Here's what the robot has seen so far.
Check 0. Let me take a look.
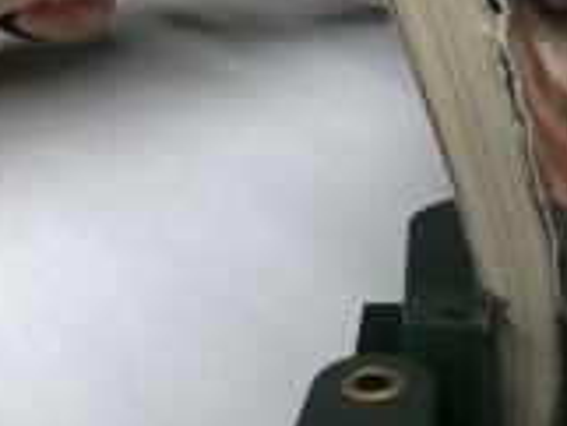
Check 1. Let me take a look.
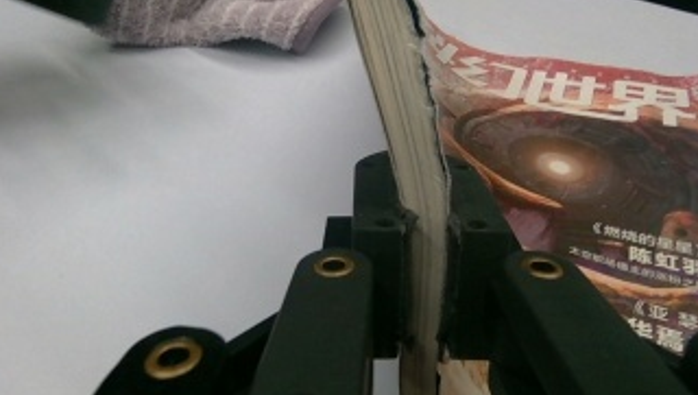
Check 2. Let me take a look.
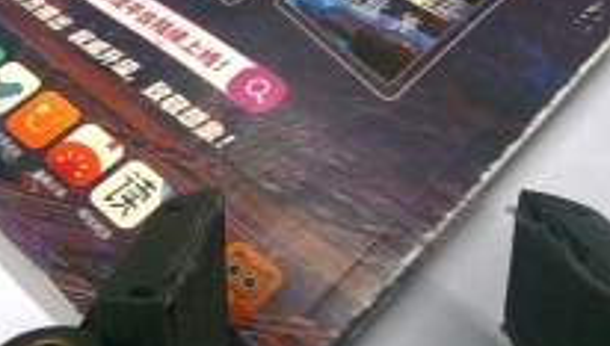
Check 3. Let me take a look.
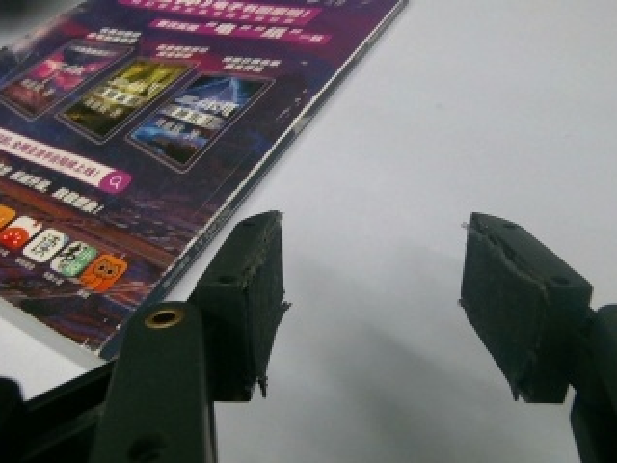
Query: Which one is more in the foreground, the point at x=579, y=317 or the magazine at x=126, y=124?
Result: the point at x=579, y=317
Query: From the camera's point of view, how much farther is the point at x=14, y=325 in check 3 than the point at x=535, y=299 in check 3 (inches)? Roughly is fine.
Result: 3 in
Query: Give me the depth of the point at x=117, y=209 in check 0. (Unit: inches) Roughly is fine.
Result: 9 in
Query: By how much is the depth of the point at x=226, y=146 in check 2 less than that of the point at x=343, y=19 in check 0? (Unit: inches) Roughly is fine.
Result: 7 in
